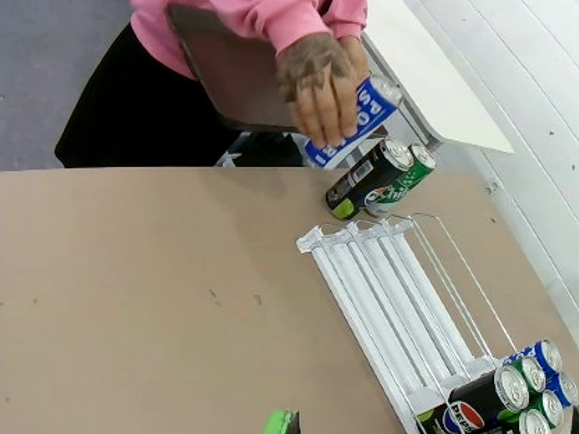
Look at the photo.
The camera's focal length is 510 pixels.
Give me the width of the can at pixel [382, 166], please. Use centimeters. Tell me briefly. I'd put it at 4.9 cm.
The can at pixel [382, 166] — how long is it? Use centimeters. Tell me briefly. 13.9 cm or so.
